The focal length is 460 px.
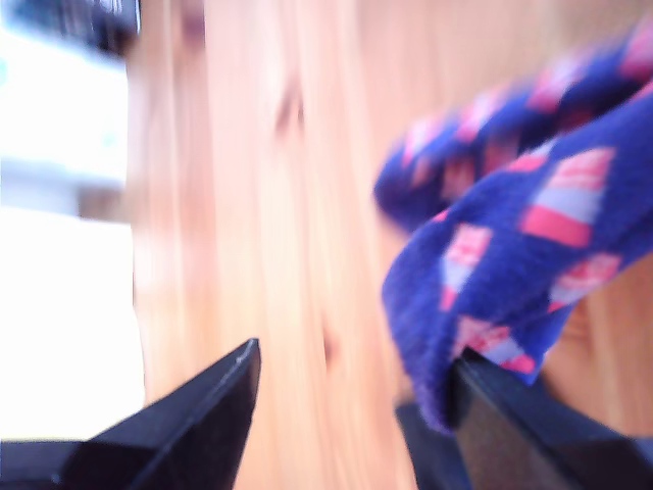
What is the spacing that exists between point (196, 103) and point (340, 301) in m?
0.22

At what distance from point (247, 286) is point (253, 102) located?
0.426 ft

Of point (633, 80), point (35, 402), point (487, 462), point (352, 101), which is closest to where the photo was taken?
point (487, 462)

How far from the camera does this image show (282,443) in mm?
290

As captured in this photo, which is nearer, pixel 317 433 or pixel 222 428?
pixel 222 428

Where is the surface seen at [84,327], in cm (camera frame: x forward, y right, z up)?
(38.7, -20.8, -6.4)

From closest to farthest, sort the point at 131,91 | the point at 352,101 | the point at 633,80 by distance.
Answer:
the point at 633,80 → the point at 352,101 → the point at 131,91

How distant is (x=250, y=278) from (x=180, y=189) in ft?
0.39

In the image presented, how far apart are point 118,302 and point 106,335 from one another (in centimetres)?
2.9

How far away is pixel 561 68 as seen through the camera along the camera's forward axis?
0.637 ft

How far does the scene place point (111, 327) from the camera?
40.1 cm

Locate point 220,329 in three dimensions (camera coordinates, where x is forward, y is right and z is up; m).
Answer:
(0.337, -0.082, -0.057)

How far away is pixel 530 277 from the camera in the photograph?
0.10 m

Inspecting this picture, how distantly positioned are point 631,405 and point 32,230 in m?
0.41

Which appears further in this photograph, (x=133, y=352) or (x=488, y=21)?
(x=133, y=352)

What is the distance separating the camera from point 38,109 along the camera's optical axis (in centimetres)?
38.0

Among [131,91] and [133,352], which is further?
[131,91]

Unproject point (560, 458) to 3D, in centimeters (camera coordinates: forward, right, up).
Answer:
(7.3, 3.6, -3.3)

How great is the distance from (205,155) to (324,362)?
19.3 cm

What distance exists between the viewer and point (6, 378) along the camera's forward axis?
32.7cm

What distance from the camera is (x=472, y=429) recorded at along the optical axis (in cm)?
10.7

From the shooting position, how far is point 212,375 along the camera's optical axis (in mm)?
106

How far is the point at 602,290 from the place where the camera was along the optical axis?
180 millimetres
